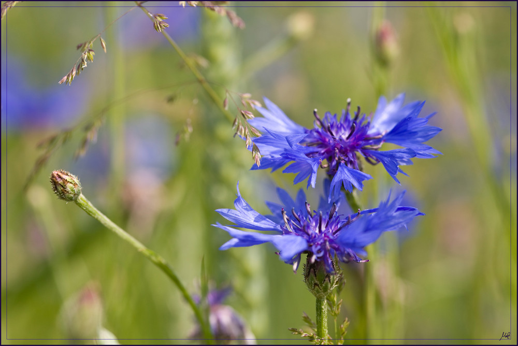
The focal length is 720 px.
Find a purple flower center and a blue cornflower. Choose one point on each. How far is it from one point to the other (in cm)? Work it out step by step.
Purple flower center: at (341, 141), depth ≈ 16.2 cm
Blue cornflower: at (314, 227), depth ≈ 14.9 cm
Offset across the image ≈ 2.0 cm
Depth offset = 16.2 − 14.9 = 1.3 cm
Straight-line distance = √(offset across the image² + depth offset²) = √(2.0² + 1.3²) = 2.4 cm
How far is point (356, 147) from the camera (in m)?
0.162
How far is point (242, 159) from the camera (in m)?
0.236
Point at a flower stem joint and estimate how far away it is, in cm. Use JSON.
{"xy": [319, 278], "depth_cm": 14.2}
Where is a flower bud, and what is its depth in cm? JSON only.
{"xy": [83, 313], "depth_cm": 18.9}
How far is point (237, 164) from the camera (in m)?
0.234
